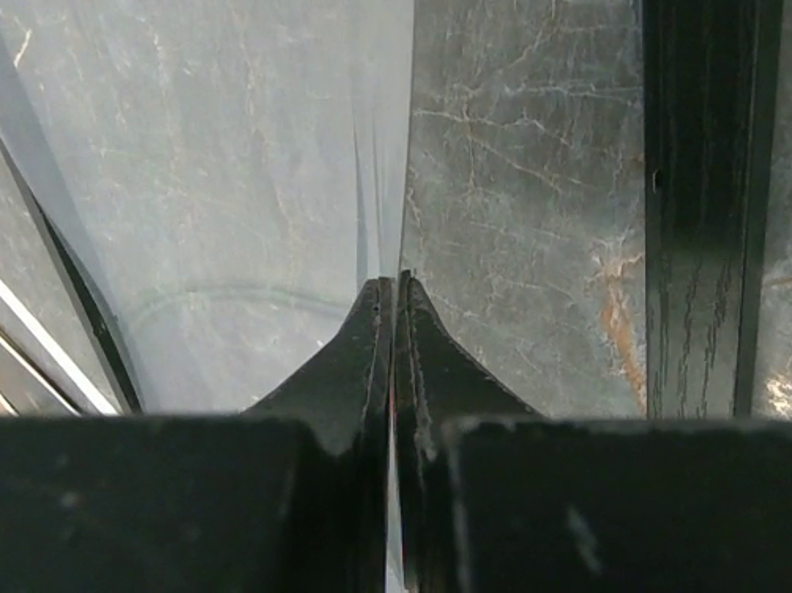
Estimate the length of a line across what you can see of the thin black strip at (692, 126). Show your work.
True span ~ 2.2 cm
Edge pixels: (646, 126), (772, 126)
Span in pixels = 772 - 646 = 126 px
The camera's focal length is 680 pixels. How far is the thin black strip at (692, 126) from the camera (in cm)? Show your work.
Distance = focal length * true span / span in pixels = 680 * 2.2 / 126 = 11.9 cm
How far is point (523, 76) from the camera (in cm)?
14.7
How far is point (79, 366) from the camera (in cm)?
48.2
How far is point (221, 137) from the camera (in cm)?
23.1
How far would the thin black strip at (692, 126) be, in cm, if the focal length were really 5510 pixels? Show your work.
Distance = focal length * true span / span in pixels = 5510 * 2.2 / 126 = 96.2 cm
